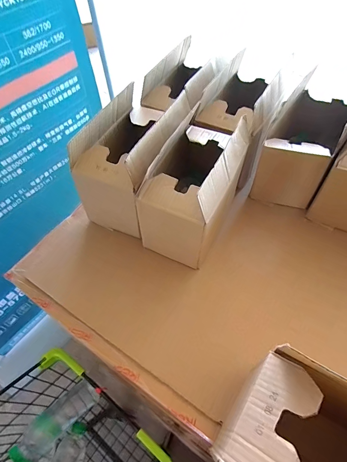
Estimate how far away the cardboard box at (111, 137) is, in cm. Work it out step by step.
Edges: (184, 99), (131, 235)
Actual span ≈ 30.6 cm
Span in pixels = √((184 − 131)² + (235 − 99)²) = 146 px
Focal length ≈ 290 px
Depth = focal length × actual span ÷ span in pixels = 290 × 30.6 ÷ 146 = 60.8 cm
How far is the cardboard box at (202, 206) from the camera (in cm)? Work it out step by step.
Edges: (244, 107), (174, 260)
Actual span ≈ 33.5 cm
Span in pixels = √((244 − 174)² + (260 − 107)²) = 168 px
Depth = focal length × actual span ÷ span in pixels = 290 × 33.5 ÷ 168 = 57.8 cm
